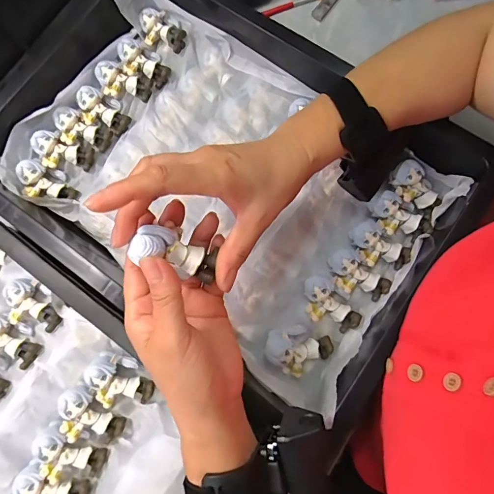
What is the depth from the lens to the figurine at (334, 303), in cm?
37.1
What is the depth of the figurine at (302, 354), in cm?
36.4
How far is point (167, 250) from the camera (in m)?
0.256
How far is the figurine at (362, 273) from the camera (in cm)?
37.4
